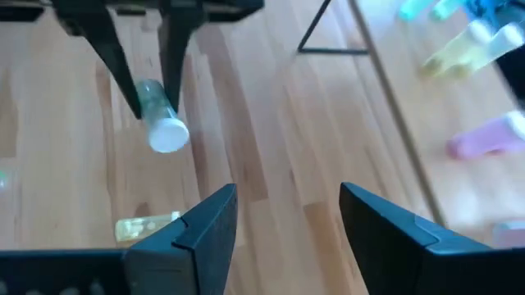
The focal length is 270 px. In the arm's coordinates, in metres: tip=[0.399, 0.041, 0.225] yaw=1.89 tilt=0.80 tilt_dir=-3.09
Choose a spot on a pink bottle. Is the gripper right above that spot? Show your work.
Pink bottle: pixel (498, 138)
Going straight down, the gripper lands at: (225, 238)
Error right in the image: about 0.214 m
Error up in the image: about 0.074 m
Image right, in the arm's axes = (cos(yaw), sin(yaw)) = (cos(1.89), sin(1.89)) = (-0.314, 0.949)
Image up, in the arm's axes = (-sin(yaw), cos(yaw)) = (-0.949, -0.314)
Move = error right * image right + error up * image up = 0.214 * (-0.314, 0.949) + 0.074 * (-0.949, -0.314) = (-0.137, 0.180) m
Goal = tip + move = (0.399, 0.041) + (-0.137, 0.180) = (0.262, 0.221) m
Distance to move = sqrt((-0.137)^2 + 0.180^2) = 0.226 m
Lined up (within 0.02 m)? 0.226 >= 0.02, so no
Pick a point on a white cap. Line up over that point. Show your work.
White cap: pixel (168, 131)
Going straight down, the gripper lands at: (225, 238)
Error right in the image: about -0.063 m
Error up in the image: about 0.059 m
Image right, in the arm's axes = (cos(yaw), sin(yaw)) = (cos(1.89), sin(1.89)) = (-0.314, 0.949)
Image up, in the arm's axes = (-sin(yaw), cos(yaw)) = (-0.949, -0.314)
Move = error right * image right + error up * image up = -0.063 * (-0.314, 0.949) + 0.059 * (-0.949, -0.314) = (-0.036, -0.078) m
Goal = tip + move = (0.399, 0.041) + (-0.036, -0.078) = (0.363, -0.037) m
Distance to move = sqrt((-0.036)^2 + (-0.078)^2) = 0.086 m
Lined up before the move (within 0.02 m)? 0.086 >= 0.02, so no
